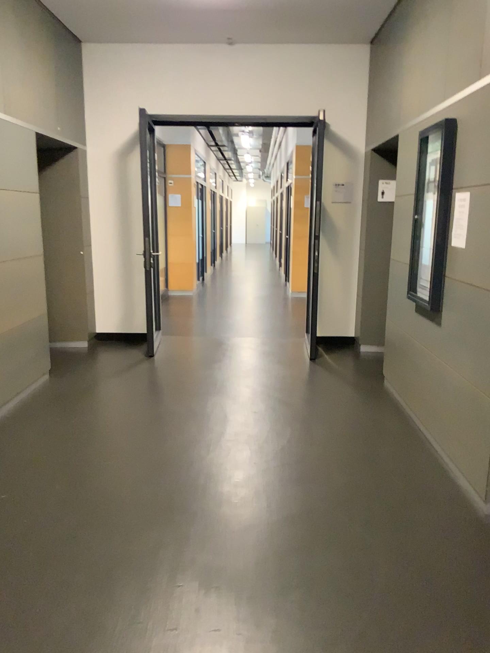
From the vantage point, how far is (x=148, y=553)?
234cm

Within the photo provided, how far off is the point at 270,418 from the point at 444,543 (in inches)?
65.4

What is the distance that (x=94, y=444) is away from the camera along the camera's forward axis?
3.43 metres

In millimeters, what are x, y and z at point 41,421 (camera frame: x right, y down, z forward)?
(-1430, 672, 3787)

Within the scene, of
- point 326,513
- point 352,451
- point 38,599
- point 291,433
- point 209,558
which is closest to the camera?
point 38,599

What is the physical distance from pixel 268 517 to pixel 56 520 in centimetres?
101

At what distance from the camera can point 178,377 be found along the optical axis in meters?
4.79

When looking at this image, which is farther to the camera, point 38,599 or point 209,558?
point 209,558

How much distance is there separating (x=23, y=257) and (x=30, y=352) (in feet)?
2.46

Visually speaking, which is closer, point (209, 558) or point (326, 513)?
point (209, 558)

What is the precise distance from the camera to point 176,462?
3.20 meters

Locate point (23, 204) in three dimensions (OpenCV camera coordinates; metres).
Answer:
(-1.69, -0.92, 4.13)

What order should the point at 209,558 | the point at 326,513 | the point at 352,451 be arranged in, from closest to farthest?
1. the point at 209,558
2. the point at 326,513
3. the point at 352,451

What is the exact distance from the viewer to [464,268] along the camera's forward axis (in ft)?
9.71

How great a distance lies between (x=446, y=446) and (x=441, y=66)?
226 centimetres

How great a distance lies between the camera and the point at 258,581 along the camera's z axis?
2164 millimetres

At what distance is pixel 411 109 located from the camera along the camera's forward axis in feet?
12.7

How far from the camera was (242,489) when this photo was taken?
2877 mm

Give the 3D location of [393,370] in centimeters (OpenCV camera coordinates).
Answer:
(121, 37, 447)

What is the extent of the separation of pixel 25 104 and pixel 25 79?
0.19 meters

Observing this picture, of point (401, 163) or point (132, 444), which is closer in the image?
point (132, 444)

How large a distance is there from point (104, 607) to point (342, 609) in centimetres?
88

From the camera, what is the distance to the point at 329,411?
13.3 ft
